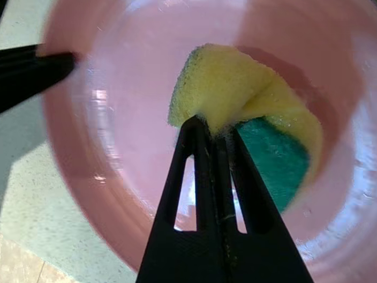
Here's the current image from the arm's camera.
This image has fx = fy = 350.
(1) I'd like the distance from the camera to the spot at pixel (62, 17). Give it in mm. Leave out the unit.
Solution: 179
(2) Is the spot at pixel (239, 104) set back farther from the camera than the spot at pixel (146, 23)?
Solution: no
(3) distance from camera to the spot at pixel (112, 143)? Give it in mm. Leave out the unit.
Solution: 221
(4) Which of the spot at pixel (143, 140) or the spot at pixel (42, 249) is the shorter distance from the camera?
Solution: spot at pixel (143, 140)
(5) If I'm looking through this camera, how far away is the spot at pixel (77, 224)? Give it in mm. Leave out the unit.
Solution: 456
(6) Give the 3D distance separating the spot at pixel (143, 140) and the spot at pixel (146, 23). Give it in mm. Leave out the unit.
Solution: 71
